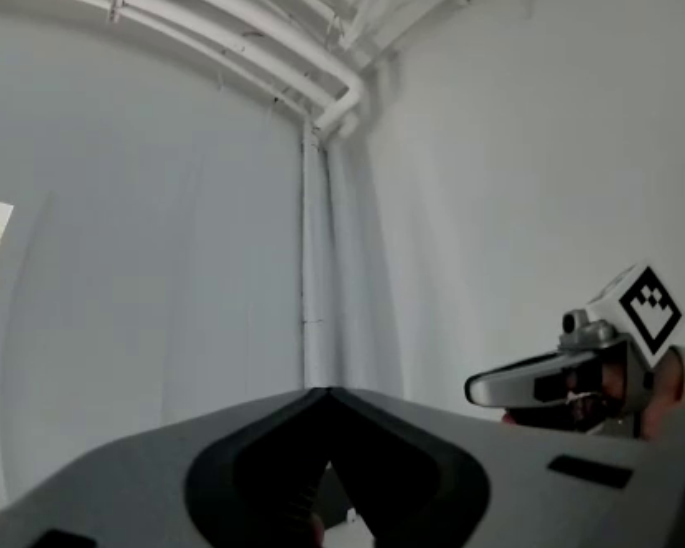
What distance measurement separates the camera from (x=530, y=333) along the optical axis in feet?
2.786

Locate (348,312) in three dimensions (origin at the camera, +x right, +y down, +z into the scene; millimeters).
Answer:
(27, 175, 1135)

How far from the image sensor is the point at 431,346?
1.102m

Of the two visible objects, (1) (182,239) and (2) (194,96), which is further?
(2) (194,96)

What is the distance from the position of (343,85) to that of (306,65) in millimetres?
247

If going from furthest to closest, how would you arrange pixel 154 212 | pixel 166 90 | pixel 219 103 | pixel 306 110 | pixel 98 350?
pixel 306 110, pixel 219 103, pixel 166 90, pixel 154 212, pixel 98 350

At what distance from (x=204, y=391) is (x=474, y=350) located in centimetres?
103.8

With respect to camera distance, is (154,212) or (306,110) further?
(306,110)

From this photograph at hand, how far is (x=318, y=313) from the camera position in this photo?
990 millimetres

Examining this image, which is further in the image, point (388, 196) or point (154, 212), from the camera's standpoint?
point (388, 196)

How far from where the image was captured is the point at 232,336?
2.637 feet

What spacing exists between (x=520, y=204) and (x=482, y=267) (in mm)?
325

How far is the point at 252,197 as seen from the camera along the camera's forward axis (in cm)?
102.6

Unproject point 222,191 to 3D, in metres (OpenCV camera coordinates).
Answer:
(-0.487, -0.341, 0.927)

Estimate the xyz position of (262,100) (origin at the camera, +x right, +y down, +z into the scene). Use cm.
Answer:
(-44.8, -100.0, 121.9)

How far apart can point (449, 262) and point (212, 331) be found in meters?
1.031

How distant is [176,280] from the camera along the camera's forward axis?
0.716 m

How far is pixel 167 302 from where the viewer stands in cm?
67.9

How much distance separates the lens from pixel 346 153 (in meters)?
1.576

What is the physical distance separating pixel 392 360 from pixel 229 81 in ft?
5.642

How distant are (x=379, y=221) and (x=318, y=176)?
0.432 m

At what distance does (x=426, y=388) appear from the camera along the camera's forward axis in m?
1.074

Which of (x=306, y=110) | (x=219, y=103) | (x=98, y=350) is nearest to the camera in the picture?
(x=98, y=350)
